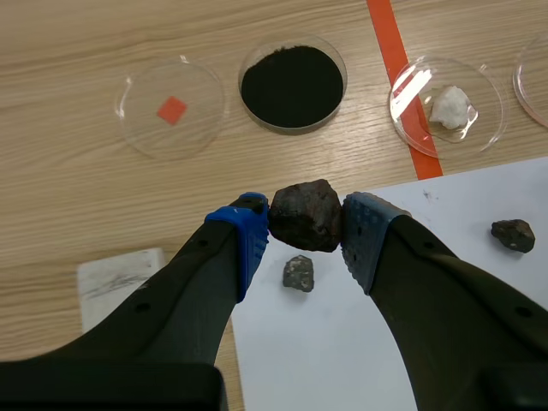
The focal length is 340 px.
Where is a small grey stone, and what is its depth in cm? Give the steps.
Position in the image: (300, 269)
Opposite edges: (298, 256), (298, 289)
Size in pixels = 289 - 256 = 33 px
Physical size: about 2.4 cm
Distance = focal length * physical size / size in pixels = 340 * 2.4 / 33 = 24.7 cm
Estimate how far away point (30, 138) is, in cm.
27.9
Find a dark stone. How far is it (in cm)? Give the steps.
Position in the image: (305, 213)
Opposite edges: (268, 215), (341, 215)
Size in pixels = 341 - 268 = 73 px
Physical size: about 3.2 cm
Distance = focal length * physical size / size in pixels = 340 * 3.2 / 73 = 14.9 cm
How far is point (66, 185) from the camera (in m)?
0.268
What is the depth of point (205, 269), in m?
0.095
